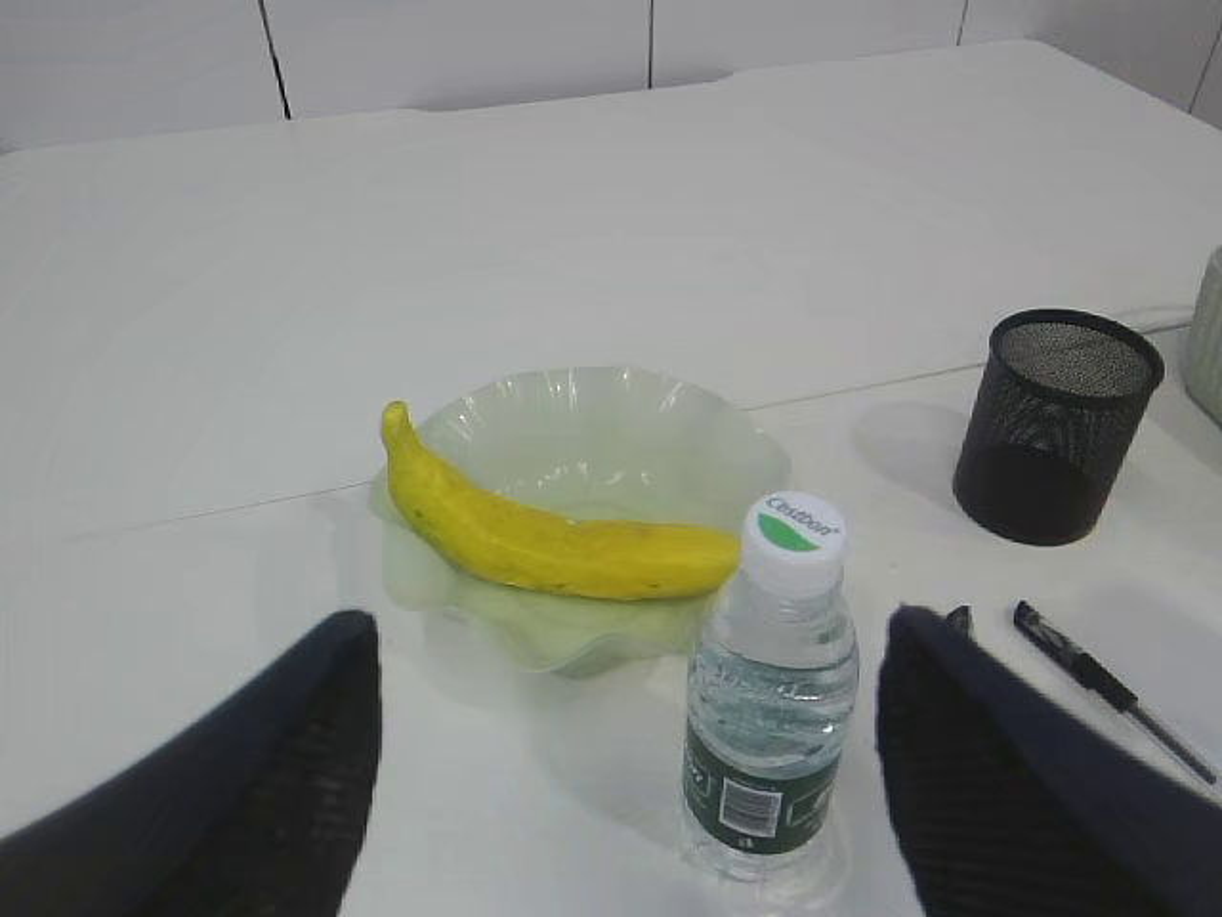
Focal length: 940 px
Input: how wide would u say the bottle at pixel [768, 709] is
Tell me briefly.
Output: The width of the bottle at pixel [768, 709] is 5.7 cm.
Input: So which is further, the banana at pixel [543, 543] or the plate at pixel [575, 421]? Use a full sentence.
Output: Seen from the camera, of the banana at pixel [543, 543] and the plate at pixel [575, 421] the further one is the plate.
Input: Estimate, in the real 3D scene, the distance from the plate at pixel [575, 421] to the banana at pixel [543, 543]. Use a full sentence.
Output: In the real scene, the plate at pixel [575, 421] and the banana at pixel [543, 543] are separated by 10.2 cm, point to point.
